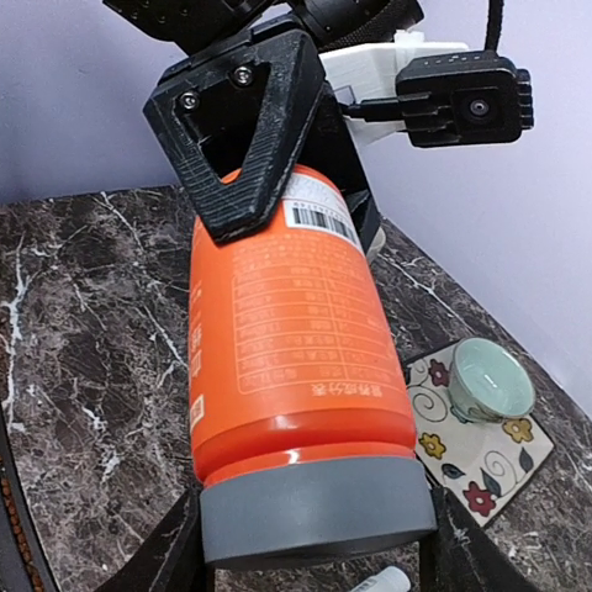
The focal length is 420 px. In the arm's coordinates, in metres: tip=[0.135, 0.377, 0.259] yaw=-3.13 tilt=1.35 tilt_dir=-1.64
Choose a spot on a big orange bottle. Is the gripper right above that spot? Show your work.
Big orange bottle: pixel (311, 475)
Where the gripper would land: (316, 511)
Gap right in the picture ≈ -0.012 m
Gap up in the picture ≈ -0.006 m, ignoring height (the point only appears above the landing spot because of the viewpoint)
Picture right, in the arm's axes = (cos(yaw), sin(yaw)) = (cos(-3.13), sin(-3.13)) = (-1.000, -0.012)
Picture up, in the arm's axes = (-sin(yaw), cos(yaw)) = (0.012, -1.000)
Move = gap right × picture right + gap up × picture up = -0.012 × (-1.000, -0.012) + (-0.006) × (0.012, -1.000) = (0.012, 0.006) m
New position = tip + move = (0.135, 0.377) + (0.012, 0.006) = (0.147, 0.383) m
Distance to move = √(0.012² + 0.006²) = 0.013 m
Lined up (within 0.02 m)? 0.013 < 0.02, so yes
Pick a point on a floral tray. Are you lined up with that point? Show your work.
Floral tray: pixel (484, 461)
Where the gripper would land: (316, 511)
Gap right in the picture ≈ 0.286 m
Gap up in the picture ≈ 0.179 m
Picture right, in the arm's axes = (cos(yaw), sin(yaw)) = (cos(-3.13), sin(-3.13)) = (-1.000, -0.012)
Picture up, in the arm's axes = (-sin(yaw), cos(yaw)) = (0.012, -1.000)
Move = gap right × picture right + gap up × picture up = 0.286 × (-1.000, -0.012) + 0.179 × (0.012, -1.000) = (-0.284, -0.182) m
New position = tip + move = (0.135, 0.377) + (-0.284, -0.182) = (-0.149, 0.195) m
Distance to move = √((-0.284)² + (-0.182)²) = 0.337 m
Lined up (within 0.02 m)? 0.337 ≥ 0.02, so no
